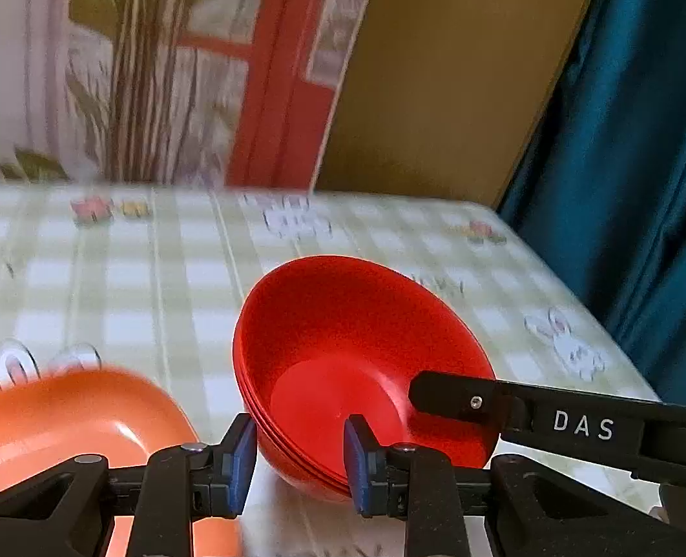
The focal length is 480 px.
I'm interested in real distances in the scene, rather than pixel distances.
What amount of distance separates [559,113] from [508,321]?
1.147ft

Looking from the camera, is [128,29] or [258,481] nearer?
[258,481]

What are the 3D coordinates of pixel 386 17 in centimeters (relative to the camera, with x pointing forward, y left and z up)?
(48.9, -5.4, 29.4)

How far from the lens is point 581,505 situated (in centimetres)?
7.3

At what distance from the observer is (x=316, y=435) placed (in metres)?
0.190

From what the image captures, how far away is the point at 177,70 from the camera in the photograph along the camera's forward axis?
0.442 metres

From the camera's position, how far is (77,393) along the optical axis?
0.220 meters

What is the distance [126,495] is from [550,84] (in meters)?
0.688

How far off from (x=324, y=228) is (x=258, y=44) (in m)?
0.207

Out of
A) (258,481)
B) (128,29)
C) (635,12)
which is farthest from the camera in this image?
(635,12)

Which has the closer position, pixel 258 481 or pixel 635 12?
pixel 258 481

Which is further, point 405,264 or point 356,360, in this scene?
point 405,264

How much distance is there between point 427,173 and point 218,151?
0.288 m

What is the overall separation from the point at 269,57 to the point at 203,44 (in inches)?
2.82

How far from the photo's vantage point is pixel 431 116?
59.7 centimetres

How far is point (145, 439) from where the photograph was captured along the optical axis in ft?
0.748

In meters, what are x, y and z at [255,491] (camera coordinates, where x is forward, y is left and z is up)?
(0.252, 0.048, -0.120)

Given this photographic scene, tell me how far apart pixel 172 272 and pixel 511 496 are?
34.5 cm

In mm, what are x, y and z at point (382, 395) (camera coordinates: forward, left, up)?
(218, -19, -54)

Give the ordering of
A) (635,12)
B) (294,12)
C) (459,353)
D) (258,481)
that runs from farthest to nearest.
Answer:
(635,12) > (294,12) > (258,481) > (459,353)

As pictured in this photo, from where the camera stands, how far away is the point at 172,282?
1.205 ft

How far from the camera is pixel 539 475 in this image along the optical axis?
86 millimetres

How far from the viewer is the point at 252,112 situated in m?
0.502
